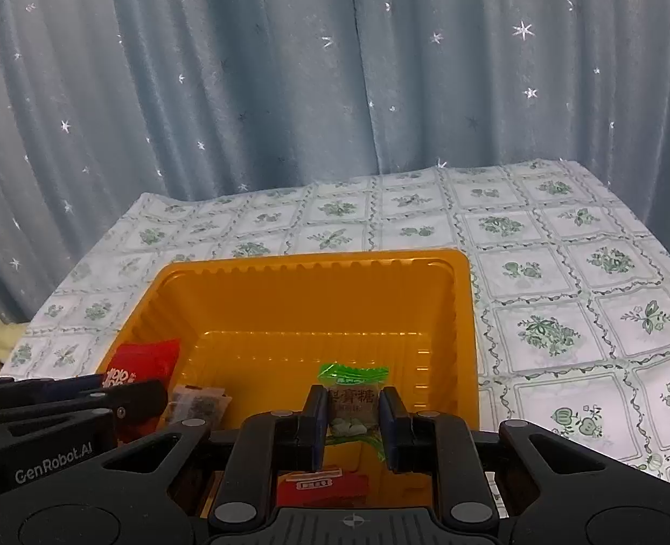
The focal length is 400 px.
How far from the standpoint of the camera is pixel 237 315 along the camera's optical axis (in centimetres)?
35.9

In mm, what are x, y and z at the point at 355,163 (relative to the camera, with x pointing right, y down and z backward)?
(31, -173, -622)

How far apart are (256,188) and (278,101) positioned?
0.181 metres

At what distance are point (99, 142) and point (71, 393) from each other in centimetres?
67.0

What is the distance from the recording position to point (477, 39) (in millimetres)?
525

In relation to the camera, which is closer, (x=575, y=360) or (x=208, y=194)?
(x=575, y=360)

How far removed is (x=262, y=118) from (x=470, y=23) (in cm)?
38.4

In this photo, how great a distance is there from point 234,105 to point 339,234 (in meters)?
0.344

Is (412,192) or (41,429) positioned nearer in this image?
(41,429)

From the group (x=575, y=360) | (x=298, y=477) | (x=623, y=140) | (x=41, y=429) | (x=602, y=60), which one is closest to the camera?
(x=41, y=429)

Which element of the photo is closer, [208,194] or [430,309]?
[430,309]

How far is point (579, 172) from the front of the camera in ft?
1.713

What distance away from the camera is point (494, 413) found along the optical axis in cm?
25.1

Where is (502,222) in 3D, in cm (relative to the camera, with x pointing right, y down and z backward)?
(19.5, -6.0, -44.0)

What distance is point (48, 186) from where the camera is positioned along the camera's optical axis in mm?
695

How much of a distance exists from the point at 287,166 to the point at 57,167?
50.0cm

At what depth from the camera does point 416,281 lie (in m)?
0.301

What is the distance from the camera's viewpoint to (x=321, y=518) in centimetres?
5.4

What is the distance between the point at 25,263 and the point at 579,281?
47.50 inches

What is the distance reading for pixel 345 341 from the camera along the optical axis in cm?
33.2

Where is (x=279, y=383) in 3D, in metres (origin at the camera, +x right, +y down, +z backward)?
(-0.045, 0.088, -0.313)

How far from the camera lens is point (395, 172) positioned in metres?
0.637

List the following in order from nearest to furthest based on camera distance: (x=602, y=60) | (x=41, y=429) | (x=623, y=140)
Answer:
1. (x=41, y=429)
2. (x=602, y=60)
3. (x=623, y=140)
